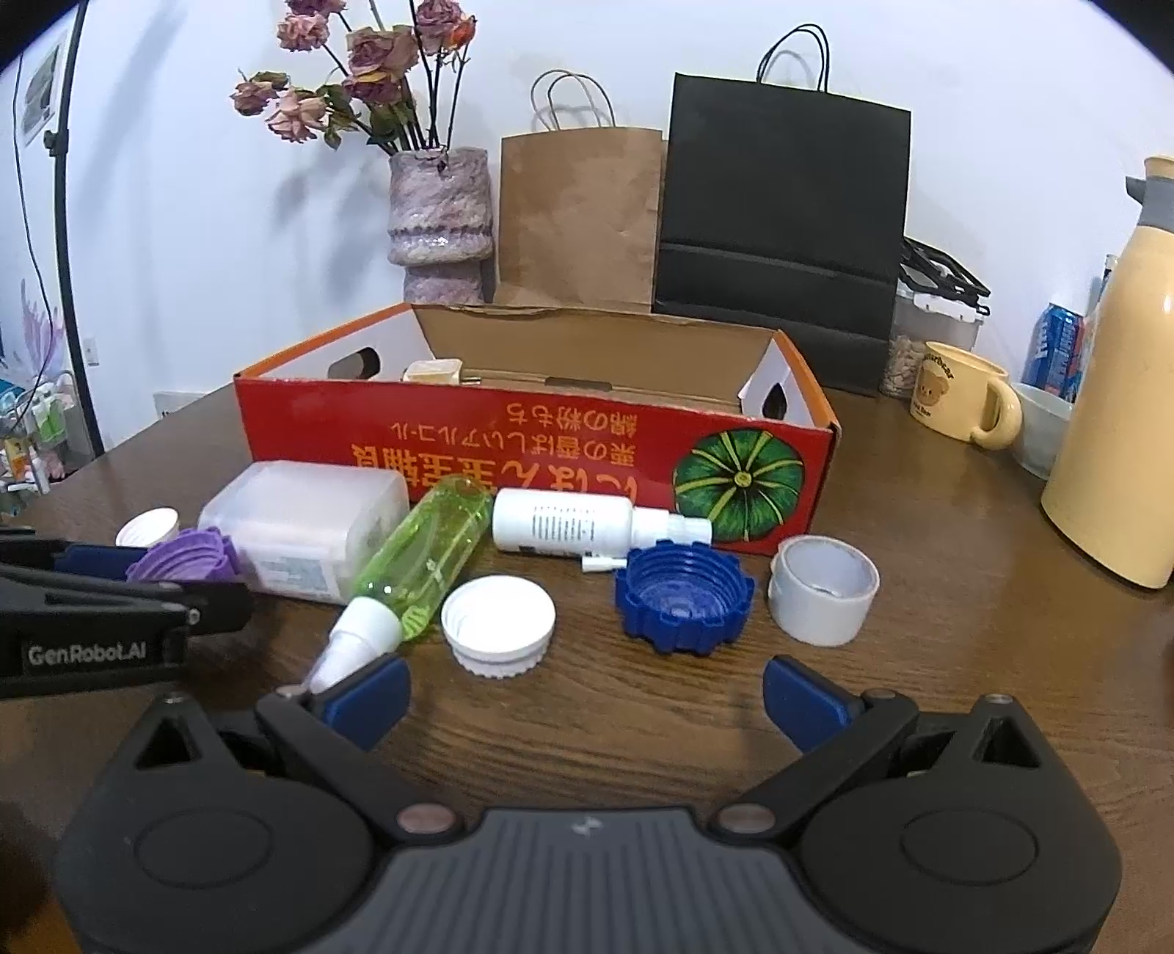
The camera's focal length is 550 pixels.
Q: Suppose a depth sensor read the yellow mug as exactly as far away as the blue ridged cap at (684,599), and the reading for the blue ridged cap at (684,599) was accurate. Was the reading for the yellow mug too low or too high?
A: too low
Q: To tow the blue ridged cap at (684,599) over to the yellow mug, which way should the robot drag it, left or right?
A: right
Q: Looking at this photo, which side of the yellow mug holds the white cap at (500,624), left or right?
A: left
